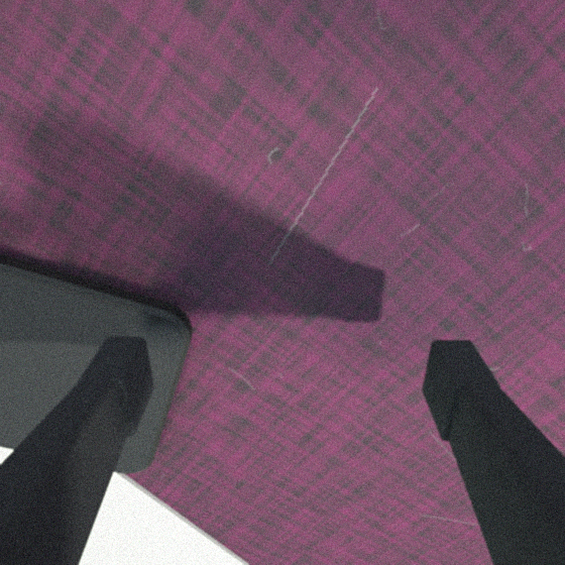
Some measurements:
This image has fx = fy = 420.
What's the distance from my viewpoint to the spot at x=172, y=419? 0.159 metres.
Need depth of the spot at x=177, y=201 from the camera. 0.121 metres.
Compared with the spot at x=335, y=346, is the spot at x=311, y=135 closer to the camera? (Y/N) Y.
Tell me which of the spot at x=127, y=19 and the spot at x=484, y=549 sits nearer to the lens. The spot at x=127, y=19.
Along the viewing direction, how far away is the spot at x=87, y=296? 0.123 metres.
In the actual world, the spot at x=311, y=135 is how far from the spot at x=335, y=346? 0.070 metres.
